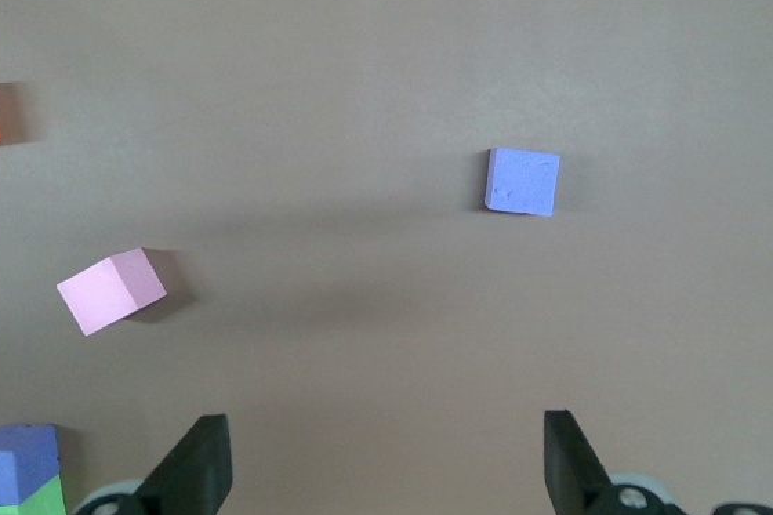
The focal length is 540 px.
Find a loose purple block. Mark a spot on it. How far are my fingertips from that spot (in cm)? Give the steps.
Where the fingertips would meet: at (389, 419), depth ≈ 16.4 cm
Loose purple block: at (521, 180), depth ≈ 50.2 cm
Ahead = object depth − fingertip depth = 50.2 − 16.4 = 33.8 cm
Right of the fingertips ≈ 10.2 cm
Down from the fingertips ≈ -10.1 cm
Distance = √(ahead² + right² + down²) = √(33.8² + 10.2² + (-10.1)²) = 36.7 cm
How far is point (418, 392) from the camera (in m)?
0.59
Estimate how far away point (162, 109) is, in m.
0.56
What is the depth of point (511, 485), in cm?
60.4
